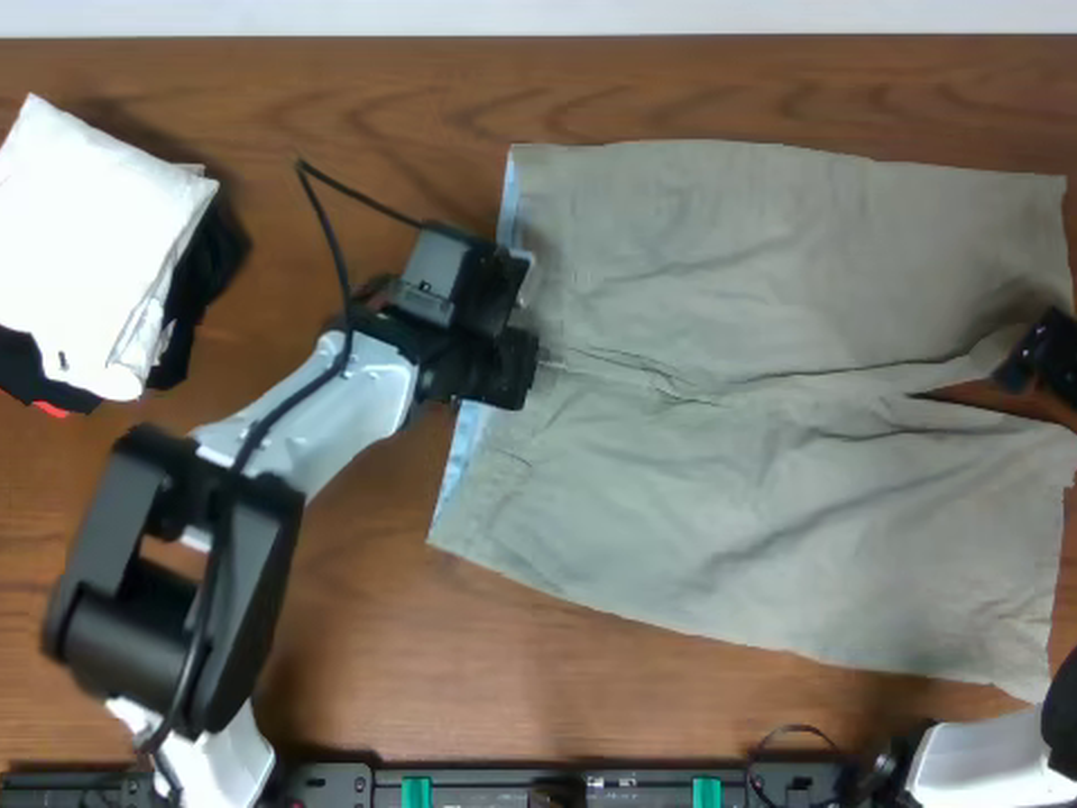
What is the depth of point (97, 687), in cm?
50.6
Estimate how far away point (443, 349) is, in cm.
68.9
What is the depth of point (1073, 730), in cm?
46.6
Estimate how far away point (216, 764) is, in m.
0.601
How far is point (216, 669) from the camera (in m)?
0.468
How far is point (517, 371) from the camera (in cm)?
81.3
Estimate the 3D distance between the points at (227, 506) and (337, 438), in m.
0.085
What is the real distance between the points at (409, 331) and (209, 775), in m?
0.295
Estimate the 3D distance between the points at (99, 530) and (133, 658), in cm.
6.1
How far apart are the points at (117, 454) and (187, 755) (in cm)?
19.0
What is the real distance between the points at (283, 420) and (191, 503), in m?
0.065
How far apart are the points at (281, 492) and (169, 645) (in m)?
0.087
